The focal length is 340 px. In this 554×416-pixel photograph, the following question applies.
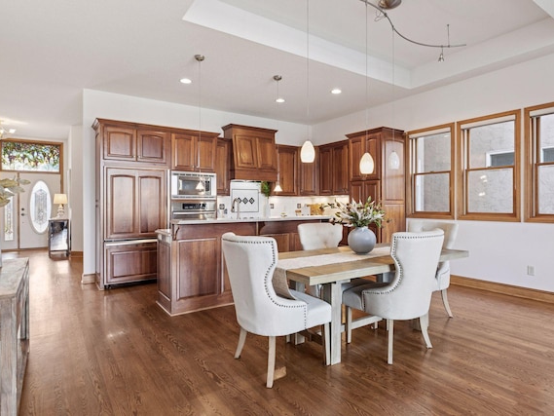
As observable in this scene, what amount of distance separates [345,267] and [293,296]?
439 mm

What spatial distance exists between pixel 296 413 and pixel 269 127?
5957 millimetres

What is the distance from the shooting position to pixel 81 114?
680 cm

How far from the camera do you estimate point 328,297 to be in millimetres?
2634

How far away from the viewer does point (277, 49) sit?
12.7ft

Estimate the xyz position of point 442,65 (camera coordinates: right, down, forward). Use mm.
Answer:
(2348, -2016, 4855)

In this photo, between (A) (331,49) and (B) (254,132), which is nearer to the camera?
(A) (331,49)

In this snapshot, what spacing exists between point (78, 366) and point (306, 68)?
399 centimetres

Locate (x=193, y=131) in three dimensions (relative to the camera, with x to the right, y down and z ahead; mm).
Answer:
(-1374, -1261, 5643)

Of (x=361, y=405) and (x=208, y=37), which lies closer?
(x=361, y=405)

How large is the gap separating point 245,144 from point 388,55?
282 centimetres

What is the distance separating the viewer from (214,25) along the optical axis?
136 inches

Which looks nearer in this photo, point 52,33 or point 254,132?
point 52,33

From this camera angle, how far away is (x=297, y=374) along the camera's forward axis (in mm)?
2419

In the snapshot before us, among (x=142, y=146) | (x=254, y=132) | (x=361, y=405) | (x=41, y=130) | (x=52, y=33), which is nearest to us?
(x=361, y=405)

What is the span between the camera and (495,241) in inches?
183

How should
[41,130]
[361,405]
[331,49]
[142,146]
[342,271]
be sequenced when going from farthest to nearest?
[41,130] → [142,146] → [331,49] → [342,271] → [361,405]

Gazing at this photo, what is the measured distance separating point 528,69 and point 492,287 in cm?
285

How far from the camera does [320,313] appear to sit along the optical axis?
8.01 feet

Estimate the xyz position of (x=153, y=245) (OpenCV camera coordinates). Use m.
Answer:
(-1.89, 0.57, 5.27)

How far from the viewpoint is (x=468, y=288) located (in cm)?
482

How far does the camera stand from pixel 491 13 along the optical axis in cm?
369

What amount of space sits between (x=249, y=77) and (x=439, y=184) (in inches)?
132
